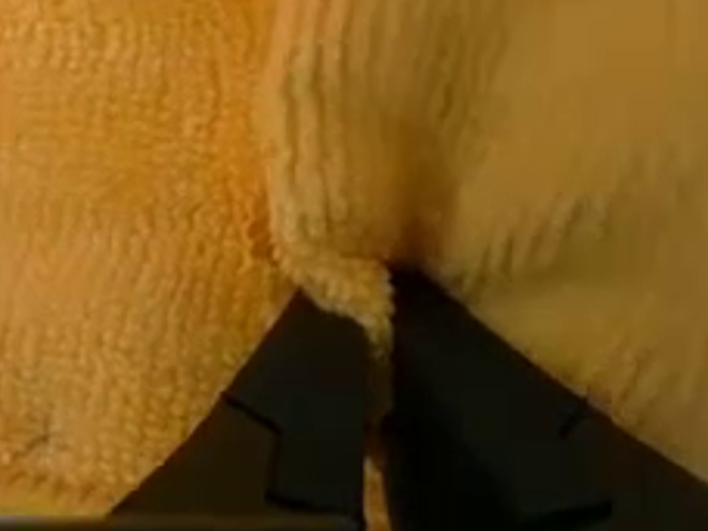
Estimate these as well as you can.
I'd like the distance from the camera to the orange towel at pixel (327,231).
The camera is 10 centimeters from the orange towel at pixel (327,231).

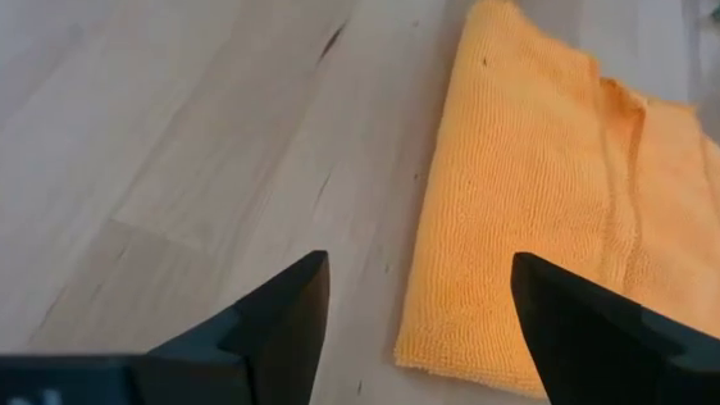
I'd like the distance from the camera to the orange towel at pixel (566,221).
The camera is 19 centimeters from the orange towel at pixel (566,221).

